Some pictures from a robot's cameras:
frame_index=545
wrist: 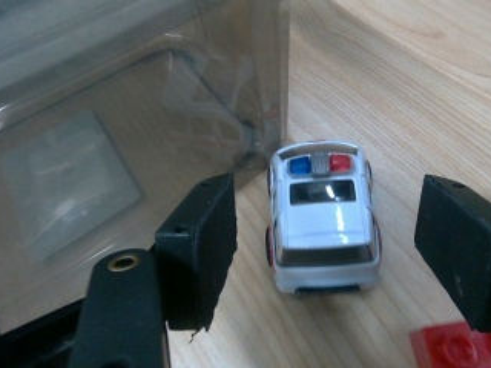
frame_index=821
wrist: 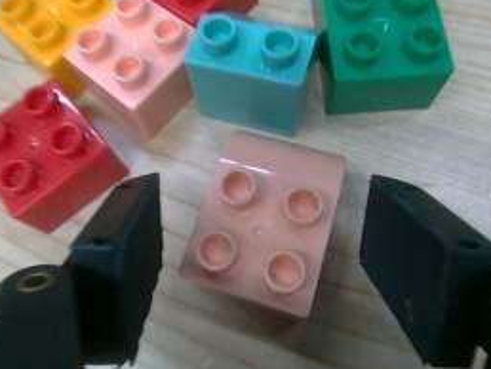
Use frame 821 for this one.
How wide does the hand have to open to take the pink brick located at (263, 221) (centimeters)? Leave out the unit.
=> 2.8
